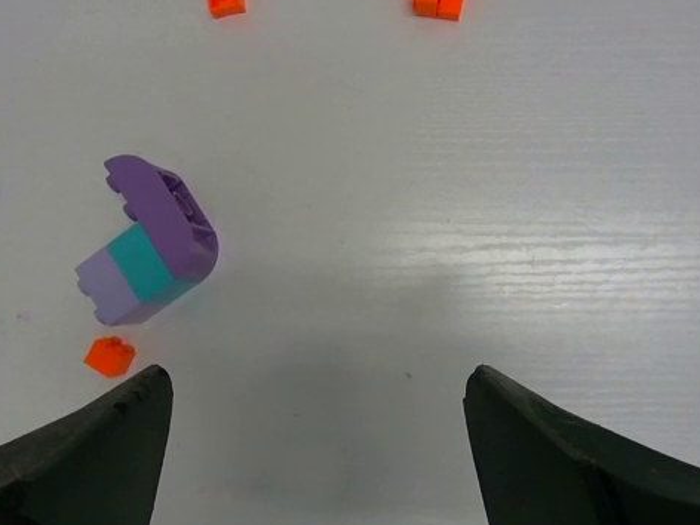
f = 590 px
Find the distance between the spot at pixel (128, 150) and the camera. Use centimetres.
=> approximately 29.0 centimetres
i need the depth for the spot at pixel (442, 122)
Use centimetres.
=> approximately 27.0 centimetres
How far apart, point to point, are the spot at pixel (442, 122) and the spot at pixel (309, 494)? Use centimetres.
=> approximately 18.4 centimetres
How far does the spot at pixel (165, 97) lie from the point of view of this shot? Use centimetres.
=> approximately 28.9 centimetres
Next, the distance between the spot at pixel (266, 509) and the spot at pixel (129, 202). Use centimetres.
=> approximately 15.7 centimetres
What is the distance between the camera and the spot at pixel (638, 107)? Use centimetres.
=> approximately 25.9 centimetres
The spot at pixel (309, 494) — depth? Use centimetres.
=> approximately 27.0 centimetres
